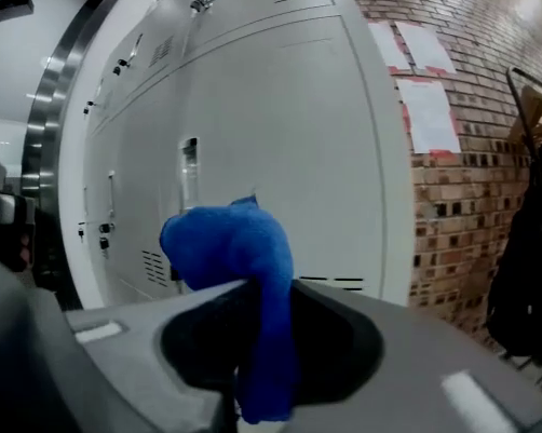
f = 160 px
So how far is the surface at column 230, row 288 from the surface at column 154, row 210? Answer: 232 millimetres
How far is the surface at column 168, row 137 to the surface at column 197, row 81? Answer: 96 millimetres
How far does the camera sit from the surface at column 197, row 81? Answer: 184 millimetres
